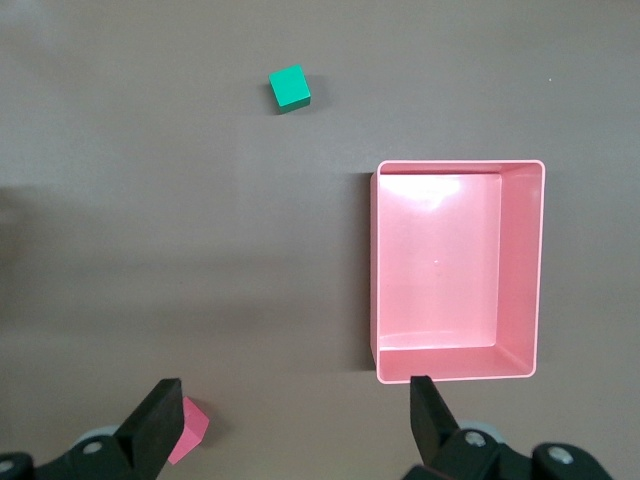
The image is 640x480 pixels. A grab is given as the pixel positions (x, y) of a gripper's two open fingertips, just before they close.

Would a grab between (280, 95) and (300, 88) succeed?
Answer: No

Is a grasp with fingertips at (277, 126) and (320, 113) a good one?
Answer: No

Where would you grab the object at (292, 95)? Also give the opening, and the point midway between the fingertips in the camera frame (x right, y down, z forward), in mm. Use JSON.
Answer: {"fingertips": [[269, 99], [311, 84]], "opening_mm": 69, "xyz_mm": [-48, -229, 589]}

